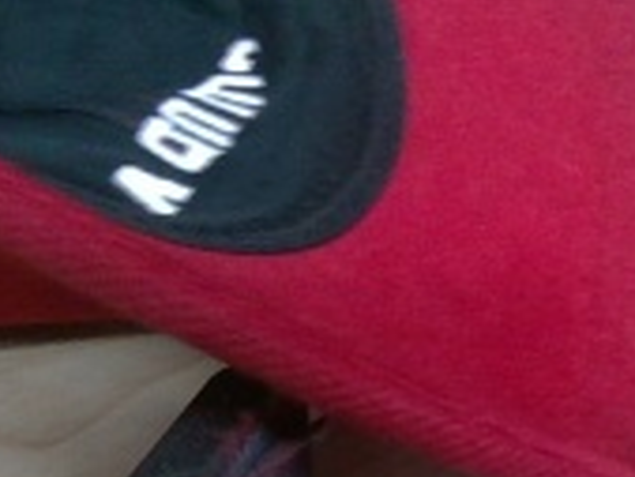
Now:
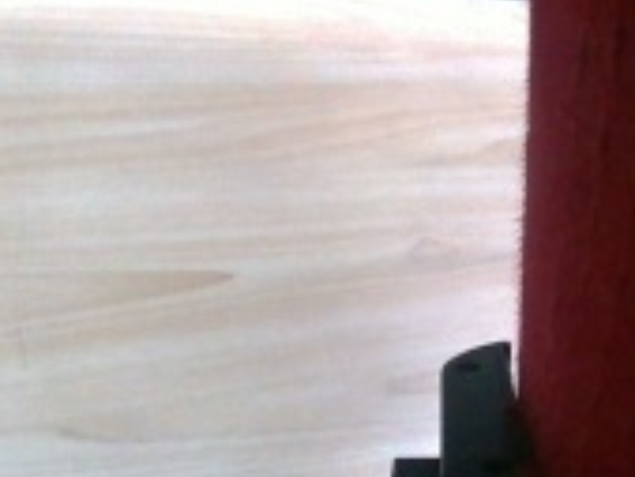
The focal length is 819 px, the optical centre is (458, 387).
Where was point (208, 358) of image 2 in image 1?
out of view
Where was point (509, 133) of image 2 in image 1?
out of view
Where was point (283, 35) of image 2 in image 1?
out of view
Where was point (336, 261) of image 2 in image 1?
out of view
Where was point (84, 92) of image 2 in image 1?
out of view
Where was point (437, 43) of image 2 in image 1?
out of view
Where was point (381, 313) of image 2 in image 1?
out of view
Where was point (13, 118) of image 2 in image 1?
out of view
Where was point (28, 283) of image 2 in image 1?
out of view
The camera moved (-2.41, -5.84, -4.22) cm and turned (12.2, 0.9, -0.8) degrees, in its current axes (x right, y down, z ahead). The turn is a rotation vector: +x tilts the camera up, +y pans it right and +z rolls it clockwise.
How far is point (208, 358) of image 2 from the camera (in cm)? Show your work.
Match in image 1: out of view, so can't triangulate
Depth ≈ 23.7 cm
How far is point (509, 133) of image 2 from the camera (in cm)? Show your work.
Match in image 1: out of view, so can't triangulate
Depth ≈ 36.1 cm
